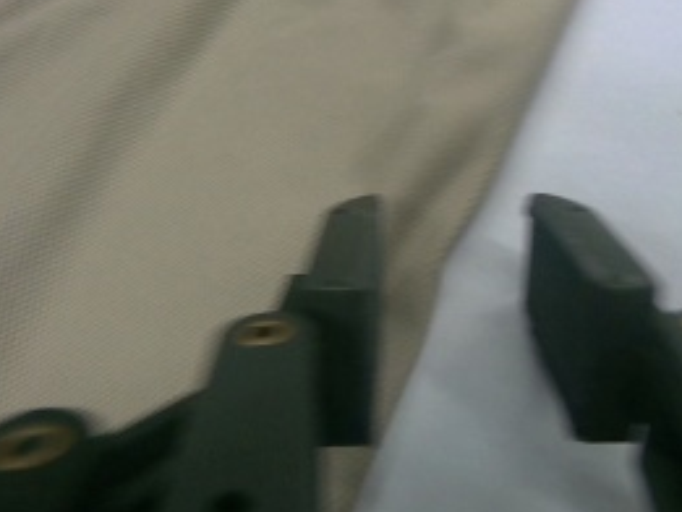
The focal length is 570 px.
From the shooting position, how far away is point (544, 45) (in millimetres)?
136

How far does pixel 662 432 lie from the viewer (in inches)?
2.54

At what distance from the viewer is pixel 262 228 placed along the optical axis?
0.398 feet

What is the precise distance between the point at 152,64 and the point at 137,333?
0.270ft

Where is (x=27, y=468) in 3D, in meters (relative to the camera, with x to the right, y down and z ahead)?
(-0.031, 0.021, 0.060)

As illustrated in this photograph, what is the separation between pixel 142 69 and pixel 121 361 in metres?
0.086

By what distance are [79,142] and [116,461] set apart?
106 millimetres

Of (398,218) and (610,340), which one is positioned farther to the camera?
(398,218)

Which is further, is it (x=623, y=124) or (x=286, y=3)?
(x=286, y=3)

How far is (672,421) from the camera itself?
0.205 ft

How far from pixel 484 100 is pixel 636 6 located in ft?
0.183

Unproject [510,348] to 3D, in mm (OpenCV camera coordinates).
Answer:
(32, 18, 104)

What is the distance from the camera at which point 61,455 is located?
6.2 cm

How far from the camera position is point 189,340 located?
110mm

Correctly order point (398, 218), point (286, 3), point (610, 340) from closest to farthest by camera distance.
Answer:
point (610, 340), point (398, 218), point (286, 3)

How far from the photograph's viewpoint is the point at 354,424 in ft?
0.257

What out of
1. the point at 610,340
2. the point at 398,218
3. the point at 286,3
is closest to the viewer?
the point at 610,340

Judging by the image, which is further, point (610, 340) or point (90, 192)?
point (90, 192)

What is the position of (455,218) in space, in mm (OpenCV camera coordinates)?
(21, -7, 103)

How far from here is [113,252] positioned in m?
0.128

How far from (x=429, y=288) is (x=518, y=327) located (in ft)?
0.069

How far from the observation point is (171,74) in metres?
0.158

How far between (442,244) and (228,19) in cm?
10.6
